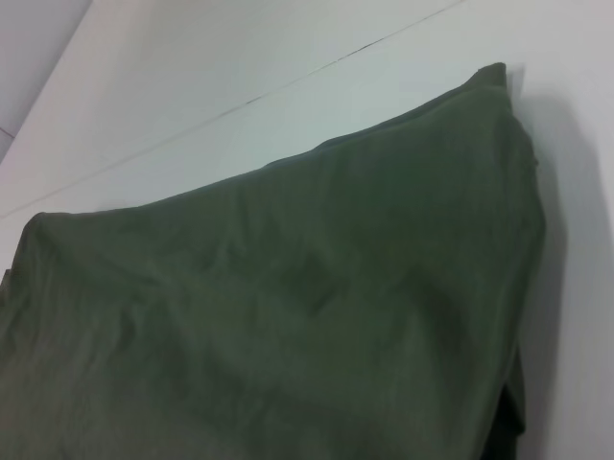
Is the shirt at (289, 307) farther from the camera than point (594, 232), or is it the other way around? Answer in a sentence.
Comparing how far the shirt at (289, 307) and point (594, 232) are from the camera, the farther is the shirt at (289, 307).
How much greater is the camera distance to point (184, 231) than to point (397, 283)? Give it in cm. Roughly is fine. Answer in a sentence.
Behind point (397, 283), at a greater camera distance, sits point (184, 231), by 16 cm.
What's the range from the camera to point (360, 263)? Give it in cm. Roughly is fine. Answer in a sentence.
The depth of point (360, 263) is 30 cm.
Not the pixel distance, the real one: how far is the shirt at (289, 307) from point (360, 263)? Give it in cm. Roughly is fine. Answer in a sentence.
As the crow flies, the shirt at (289, 307) to point (360, 263) is 5 cm.
Work out how far point (104, 41) is from the camera's viewpoint. Give it in cm. Roughly is fine. Answer in a sentence.
Along the camera's viewing axis, point (104, 41) is 93 cm out.
depth of point (572, 300)
Give it in cm. Roughly is fine. Answer in a sentence.
Point (572, 300) appears at a camera distance of 23 cm.
Estimate the distance that separates point (572, 300) and point (184, 231). Give it in cm. Roughly is fine. Answer in a sentence.
As the crow flies, point (572, 300) to point (184, 231) is 29 cm.
